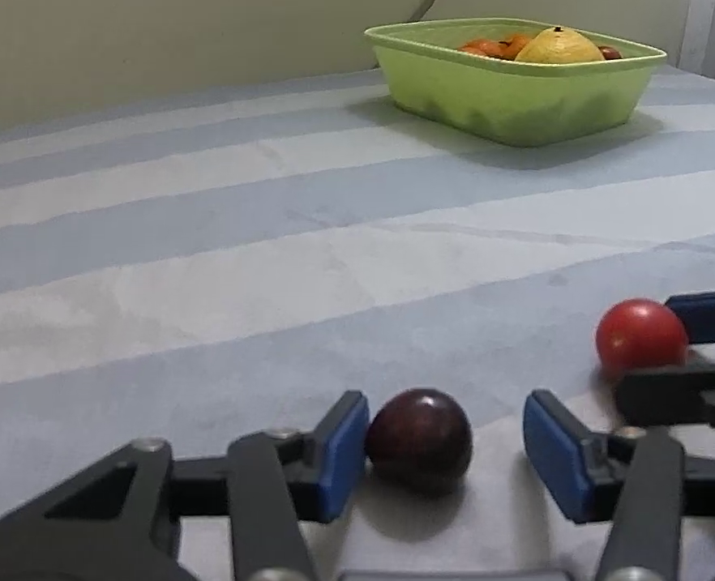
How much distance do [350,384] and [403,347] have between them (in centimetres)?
2.4

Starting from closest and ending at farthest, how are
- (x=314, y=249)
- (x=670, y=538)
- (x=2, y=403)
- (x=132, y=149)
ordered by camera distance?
(x=670, y=538), (x=2, y=403), (x=314, y=249), (x=132, y=149)

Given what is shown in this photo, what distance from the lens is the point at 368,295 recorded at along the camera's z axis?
0.220 metres

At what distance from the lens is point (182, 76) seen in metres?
0.489

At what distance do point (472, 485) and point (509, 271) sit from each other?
0.339ft

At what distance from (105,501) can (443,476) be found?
0.085 metres

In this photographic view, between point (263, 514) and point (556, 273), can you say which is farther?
point (556, 273)

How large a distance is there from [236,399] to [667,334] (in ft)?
0.430

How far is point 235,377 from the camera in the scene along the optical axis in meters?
0.186

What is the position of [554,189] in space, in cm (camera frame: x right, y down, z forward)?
(9.9, -5.1, 28.9)

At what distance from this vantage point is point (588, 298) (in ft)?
0.700

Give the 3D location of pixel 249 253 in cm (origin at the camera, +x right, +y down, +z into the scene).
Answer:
(-4.5, -1.5, 24.6)

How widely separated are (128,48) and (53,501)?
1.551 feet

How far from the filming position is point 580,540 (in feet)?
0.435

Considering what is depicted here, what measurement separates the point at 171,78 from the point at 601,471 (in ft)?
1.613

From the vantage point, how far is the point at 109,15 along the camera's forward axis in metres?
0.436

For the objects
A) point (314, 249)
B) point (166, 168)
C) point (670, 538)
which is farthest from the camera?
point (166, 168)

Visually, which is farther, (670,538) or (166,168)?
(166,168)

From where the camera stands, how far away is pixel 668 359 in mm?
163

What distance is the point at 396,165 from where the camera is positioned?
0.318 m

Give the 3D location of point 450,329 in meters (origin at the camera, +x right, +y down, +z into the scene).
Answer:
(0.031, 0.013, 0.202)

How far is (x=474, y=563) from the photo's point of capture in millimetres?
131

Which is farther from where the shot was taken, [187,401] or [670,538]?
[187,401]
